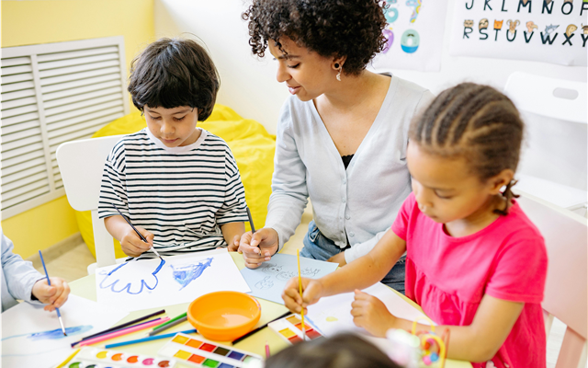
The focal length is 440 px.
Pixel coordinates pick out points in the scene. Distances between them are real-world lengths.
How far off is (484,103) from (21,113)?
212 centimetres

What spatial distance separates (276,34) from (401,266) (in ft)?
2.13

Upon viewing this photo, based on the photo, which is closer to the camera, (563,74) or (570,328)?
(570,328)

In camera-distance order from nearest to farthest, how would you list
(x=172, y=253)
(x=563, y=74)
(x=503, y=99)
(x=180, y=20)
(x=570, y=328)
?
(x=503, y=99) < (x=570, y=328) < (x=172, y=253) < (x=563, y=74) < (x=180, y=20)

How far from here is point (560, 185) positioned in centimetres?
184

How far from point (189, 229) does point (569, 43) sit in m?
1.84

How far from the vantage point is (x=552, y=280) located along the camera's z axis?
0.88 metres

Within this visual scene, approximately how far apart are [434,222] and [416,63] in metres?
1.65

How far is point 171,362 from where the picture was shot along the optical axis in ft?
2.16

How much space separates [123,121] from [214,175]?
1.46 meters

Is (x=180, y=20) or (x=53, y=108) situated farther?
(x=180, y=20)

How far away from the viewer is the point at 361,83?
116cm

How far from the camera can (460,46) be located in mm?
2193

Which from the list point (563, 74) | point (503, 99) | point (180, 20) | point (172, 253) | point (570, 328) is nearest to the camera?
point (503, 99)

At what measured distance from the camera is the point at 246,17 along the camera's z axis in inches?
46.3

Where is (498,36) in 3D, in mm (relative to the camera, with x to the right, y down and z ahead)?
(968, -698, 2096)

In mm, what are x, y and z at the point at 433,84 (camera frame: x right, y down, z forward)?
(725, -519, 2307)

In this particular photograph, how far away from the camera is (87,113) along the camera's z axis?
2.44 metres

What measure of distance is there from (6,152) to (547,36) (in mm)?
2513

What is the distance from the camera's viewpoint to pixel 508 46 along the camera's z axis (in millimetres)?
2088

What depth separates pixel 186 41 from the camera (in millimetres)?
1167

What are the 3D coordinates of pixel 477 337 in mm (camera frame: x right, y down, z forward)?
(287, 239, 692)
